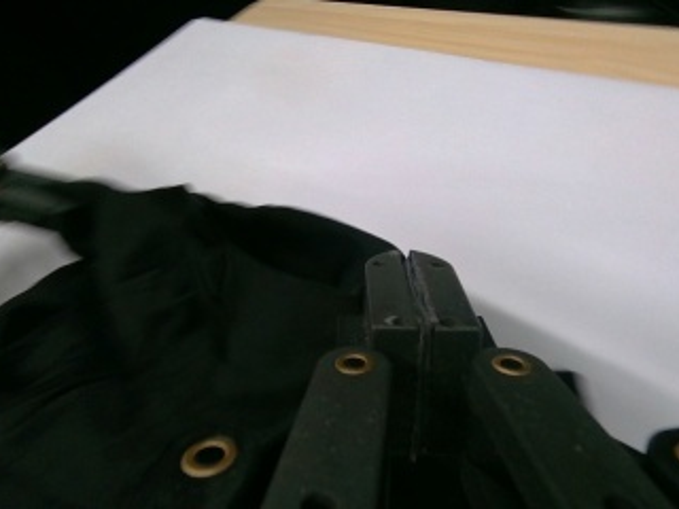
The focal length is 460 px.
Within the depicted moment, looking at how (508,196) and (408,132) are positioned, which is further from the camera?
(408,132)

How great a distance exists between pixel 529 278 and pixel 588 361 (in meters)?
0.04

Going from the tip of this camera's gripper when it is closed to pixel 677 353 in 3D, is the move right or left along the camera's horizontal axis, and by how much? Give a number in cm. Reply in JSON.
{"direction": "right", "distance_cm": 11.6}

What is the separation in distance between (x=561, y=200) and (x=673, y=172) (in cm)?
5.4

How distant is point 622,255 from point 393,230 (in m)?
0.11

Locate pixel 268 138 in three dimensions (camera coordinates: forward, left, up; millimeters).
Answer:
(350, 53, 87)

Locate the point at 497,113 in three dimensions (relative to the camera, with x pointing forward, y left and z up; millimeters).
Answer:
(286, -100, 89)

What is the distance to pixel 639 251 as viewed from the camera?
0.20m

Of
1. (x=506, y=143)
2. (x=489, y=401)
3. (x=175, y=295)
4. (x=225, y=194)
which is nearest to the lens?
(x=489, y=401)

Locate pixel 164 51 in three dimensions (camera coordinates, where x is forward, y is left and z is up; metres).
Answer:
(0.525, 0.197, 0.229)

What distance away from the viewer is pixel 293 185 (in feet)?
1.01

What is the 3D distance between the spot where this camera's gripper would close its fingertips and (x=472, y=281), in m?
0.12

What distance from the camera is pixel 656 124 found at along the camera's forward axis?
0.788 ft

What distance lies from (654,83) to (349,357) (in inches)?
12.70

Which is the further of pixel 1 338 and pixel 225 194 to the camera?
pixel 225 194

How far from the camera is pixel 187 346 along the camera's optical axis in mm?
193

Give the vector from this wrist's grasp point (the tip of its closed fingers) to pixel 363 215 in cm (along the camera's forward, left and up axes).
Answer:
(15.8, -0.1, 2.9)

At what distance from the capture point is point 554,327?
0.627ft

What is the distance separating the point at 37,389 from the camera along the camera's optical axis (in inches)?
7.75

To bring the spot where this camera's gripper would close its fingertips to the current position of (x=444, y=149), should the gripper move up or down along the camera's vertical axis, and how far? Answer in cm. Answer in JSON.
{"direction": "up", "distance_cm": 7.1}

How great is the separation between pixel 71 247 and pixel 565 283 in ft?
0.83

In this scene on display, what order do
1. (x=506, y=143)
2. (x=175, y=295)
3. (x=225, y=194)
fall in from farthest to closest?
(x=225, y=194) → (x=506, y=143) → (x=175, y=295)

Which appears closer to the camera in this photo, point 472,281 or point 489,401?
point 489,401

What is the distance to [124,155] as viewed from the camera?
1.327 feet

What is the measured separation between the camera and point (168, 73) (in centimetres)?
48.3

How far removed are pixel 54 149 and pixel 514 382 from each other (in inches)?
20.03

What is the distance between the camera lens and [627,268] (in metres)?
0.20
